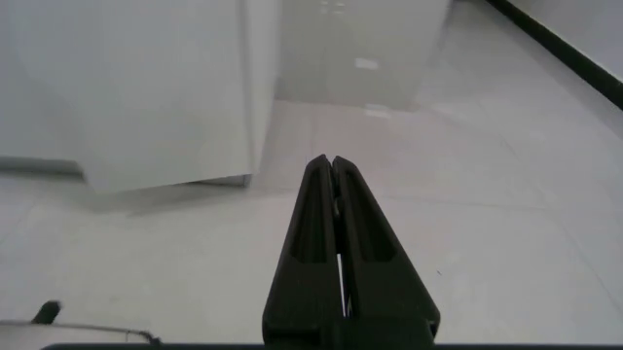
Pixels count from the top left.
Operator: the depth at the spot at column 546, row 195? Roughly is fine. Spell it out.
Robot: one hundred two centimetres
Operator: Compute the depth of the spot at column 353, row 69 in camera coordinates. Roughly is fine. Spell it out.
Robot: one hundred twenty-four centimetres
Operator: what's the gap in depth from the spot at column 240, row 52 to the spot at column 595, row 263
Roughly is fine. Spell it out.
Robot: twenty-three centimetres
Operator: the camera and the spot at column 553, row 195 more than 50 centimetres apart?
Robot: yes
